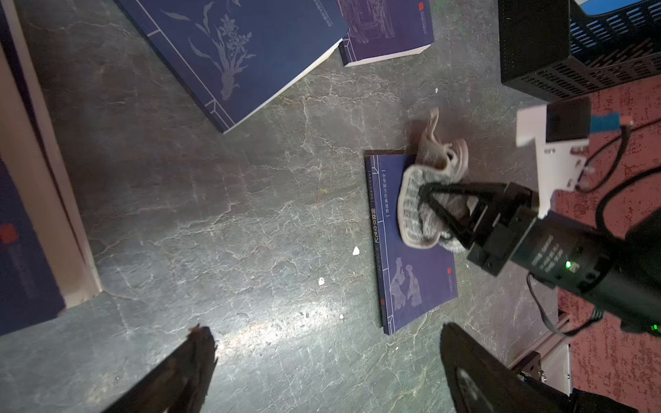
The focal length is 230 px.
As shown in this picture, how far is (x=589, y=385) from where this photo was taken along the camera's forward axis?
568 mm

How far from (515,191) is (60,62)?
0.364 metres

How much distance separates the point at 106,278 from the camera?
0.482 ft

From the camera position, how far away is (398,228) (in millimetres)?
267

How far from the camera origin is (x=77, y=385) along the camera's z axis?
13.9 centimetres

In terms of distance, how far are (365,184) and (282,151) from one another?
0.098m

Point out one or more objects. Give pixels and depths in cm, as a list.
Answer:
- bunched grey-pink cloth [415,211]: 27.6 cm

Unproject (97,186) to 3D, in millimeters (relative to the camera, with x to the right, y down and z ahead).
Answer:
(-144, -11, 145)

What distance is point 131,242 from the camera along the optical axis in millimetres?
153

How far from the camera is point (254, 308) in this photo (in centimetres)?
19.4

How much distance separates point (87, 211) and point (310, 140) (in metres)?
0.166

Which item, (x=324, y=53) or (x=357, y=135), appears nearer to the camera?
(x=324, y=53)

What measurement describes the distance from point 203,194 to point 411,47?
10.85 inches

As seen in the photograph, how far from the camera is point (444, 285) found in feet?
1.015

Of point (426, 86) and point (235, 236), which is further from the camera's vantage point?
point (426, 86)

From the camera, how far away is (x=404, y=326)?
27.0 cm

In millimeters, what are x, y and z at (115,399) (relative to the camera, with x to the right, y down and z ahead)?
(-136, 116, 148)

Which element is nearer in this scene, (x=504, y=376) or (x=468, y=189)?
(x=504, y=376)
